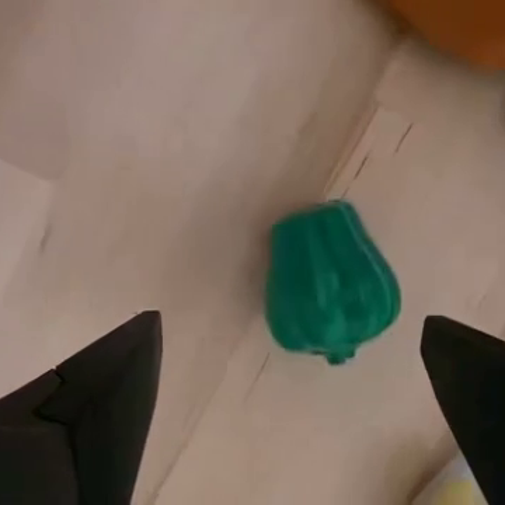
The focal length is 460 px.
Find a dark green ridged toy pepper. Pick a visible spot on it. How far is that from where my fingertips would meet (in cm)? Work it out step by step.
Where the fingertips would meet: pixel (292, 336), depth ≈ 10.9 cm
Dark green ridged toy pepper: pixel (331, 288), depth ≈ 15.8 cm
Ahead = object depth - fingertip depth = 15.8 - 10.9 = 4.9 cm
Right of the fingertips ≈ 1.8 cm
Down from the fingertips ≈ -0.8 cm
Straight-line distance = √(ahead² + right² + down²) = √(4.9² + 1.8² + (-0.8)²) = 5.3 cm
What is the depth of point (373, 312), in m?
0.162
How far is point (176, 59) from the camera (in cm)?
17.6
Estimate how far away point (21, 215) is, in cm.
17.2
